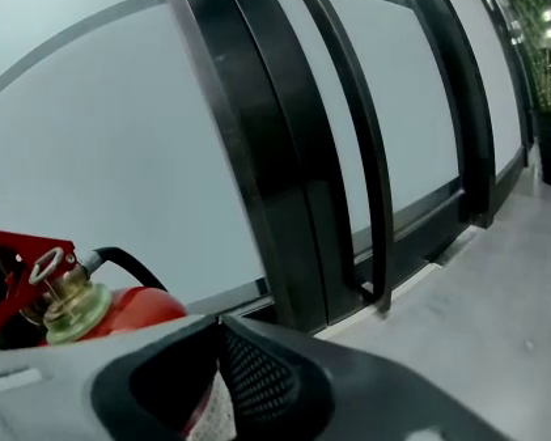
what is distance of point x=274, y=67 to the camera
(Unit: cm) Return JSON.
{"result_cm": 32.8}
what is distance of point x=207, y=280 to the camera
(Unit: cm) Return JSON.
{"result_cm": 37.2}
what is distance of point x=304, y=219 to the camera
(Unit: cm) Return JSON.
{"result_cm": 41.8}
